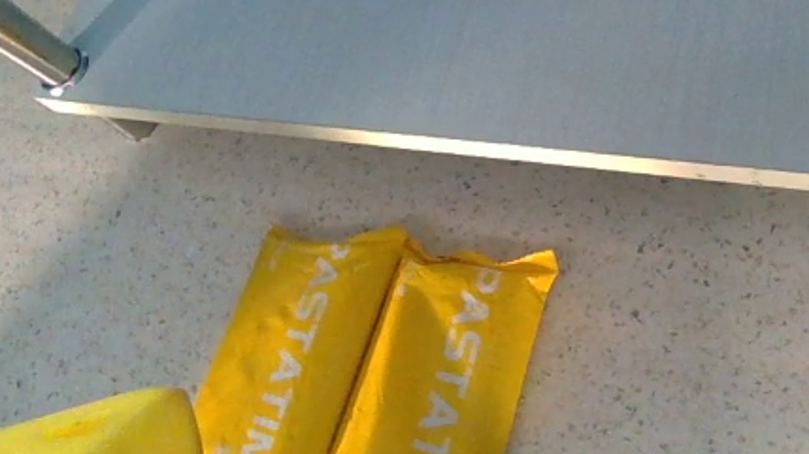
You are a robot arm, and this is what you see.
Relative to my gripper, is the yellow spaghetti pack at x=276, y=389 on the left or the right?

Left.

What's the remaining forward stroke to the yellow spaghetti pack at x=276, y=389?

~182 millimetres.

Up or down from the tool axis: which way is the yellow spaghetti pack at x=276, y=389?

Down.

